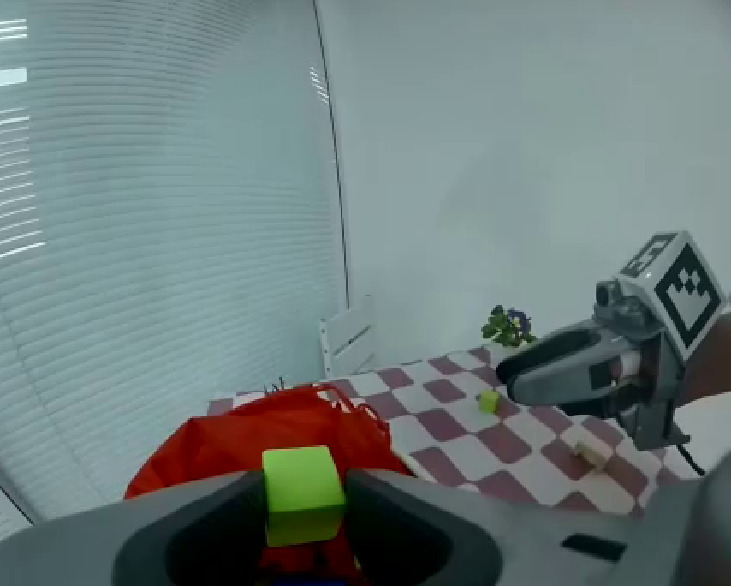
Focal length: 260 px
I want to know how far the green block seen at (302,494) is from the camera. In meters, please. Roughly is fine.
0.08 m

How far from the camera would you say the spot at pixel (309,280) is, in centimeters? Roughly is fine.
80 cm

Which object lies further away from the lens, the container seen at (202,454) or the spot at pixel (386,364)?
the spot at pixel (386,364)

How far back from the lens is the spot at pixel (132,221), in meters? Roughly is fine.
0.37 m

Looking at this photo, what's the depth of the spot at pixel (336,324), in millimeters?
812 mm

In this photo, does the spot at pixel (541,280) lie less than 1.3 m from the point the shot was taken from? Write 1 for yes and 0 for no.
1

